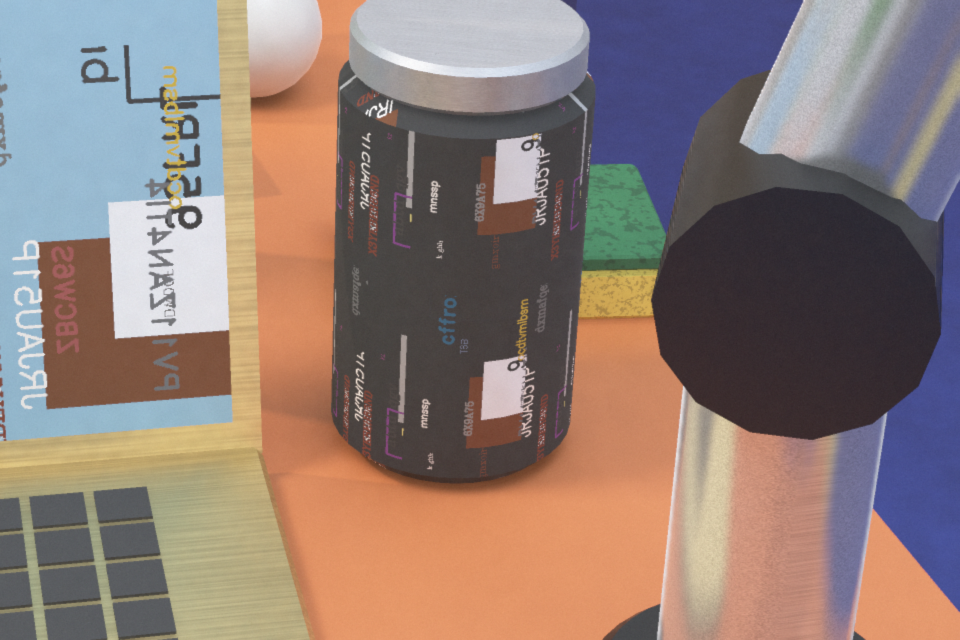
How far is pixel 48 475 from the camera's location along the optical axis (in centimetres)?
75.0

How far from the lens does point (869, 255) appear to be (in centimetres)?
53.9

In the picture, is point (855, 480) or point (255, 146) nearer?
point (855, 480)

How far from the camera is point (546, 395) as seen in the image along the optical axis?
77.1cm

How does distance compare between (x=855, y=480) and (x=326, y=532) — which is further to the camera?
(x=326, y=532)

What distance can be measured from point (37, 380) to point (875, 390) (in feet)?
0.96

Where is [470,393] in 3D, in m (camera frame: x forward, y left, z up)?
(0.755, 0.003, -0.022)

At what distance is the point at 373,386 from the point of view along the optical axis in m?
0.76

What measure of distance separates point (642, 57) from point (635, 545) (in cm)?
234.3

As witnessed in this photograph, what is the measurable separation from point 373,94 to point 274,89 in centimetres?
28.7

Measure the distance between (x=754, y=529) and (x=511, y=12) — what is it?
216 mm

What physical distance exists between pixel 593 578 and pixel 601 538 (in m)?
0.02

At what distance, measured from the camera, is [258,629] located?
2.259 feet

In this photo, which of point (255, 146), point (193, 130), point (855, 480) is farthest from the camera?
point (255, 146)

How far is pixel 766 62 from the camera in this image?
3063 mm

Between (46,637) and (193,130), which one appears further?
(193,130)

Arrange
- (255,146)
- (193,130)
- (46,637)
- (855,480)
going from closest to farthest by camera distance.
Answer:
(855,480) → (46,637) → (193,130) → (255,146)

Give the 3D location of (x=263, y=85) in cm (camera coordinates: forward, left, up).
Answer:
(100.0, 8.8, 9.5)

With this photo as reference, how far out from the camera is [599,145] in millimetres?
2834

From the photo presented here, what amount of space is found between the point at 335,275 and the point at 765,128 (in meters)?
0.24

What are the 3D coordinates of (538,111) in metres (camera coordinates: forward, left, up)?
(0.720, -0.017, 0.061)

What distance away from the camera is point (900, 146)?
537 millimetres

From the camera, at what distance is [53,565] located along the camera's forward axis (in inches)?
27.96
